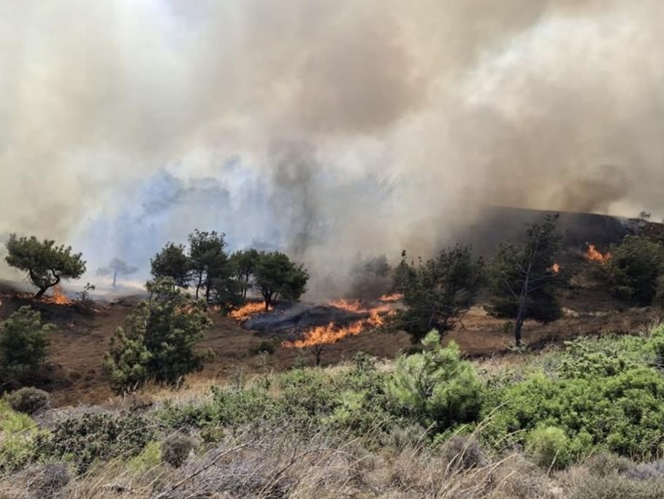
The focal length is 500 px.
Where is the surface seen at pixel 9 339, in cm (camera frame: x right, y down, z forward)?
(-1747, 485, 2602)

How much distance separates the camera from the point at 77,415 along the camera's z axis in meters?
7.01

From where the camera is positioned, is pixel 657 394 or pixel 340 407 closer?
pixel 657 394

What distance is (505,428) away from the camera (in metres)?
5.86

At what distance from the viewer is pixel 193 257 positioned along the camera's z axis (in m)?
67.7

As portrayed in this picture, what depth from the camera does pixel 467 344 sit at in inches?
1324

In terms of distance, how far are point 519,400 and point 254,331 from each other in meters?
49.6

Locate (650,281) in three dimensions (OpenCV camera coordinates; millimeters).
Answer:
(34711, 3493, 55770)

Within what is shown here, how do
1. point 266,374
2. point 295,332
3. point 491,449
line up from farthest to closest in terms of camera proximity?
point 295,332 → point 266,374 → point 491,449

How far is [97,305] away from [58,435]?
63.5m

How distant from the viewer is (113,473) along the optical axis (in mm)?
4528

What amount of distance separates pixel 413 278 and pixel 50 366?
23967 mm

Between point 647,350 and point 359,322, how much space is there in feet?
156

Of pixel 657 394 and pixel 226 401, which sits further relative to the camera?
pixel 226 401

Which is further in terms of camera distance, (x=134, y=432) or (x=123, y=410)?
(x=123, y=410)

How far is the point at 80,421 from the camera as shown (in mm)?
5835

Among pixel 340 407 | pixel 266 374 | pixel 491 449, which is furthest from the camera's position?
pixel 266 374

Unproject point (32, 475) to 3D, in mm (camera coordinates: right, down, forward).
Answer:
(-2655, 2005, 4273)

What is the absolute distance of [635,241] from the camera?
6580cm

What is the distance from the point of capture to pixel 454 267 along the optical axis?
1328 inches

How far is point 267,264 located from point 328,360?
3493cm

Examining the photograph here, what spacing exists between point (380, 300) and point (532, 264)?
4345 cm

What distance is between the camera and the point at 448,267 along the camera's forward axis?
34.0 metres
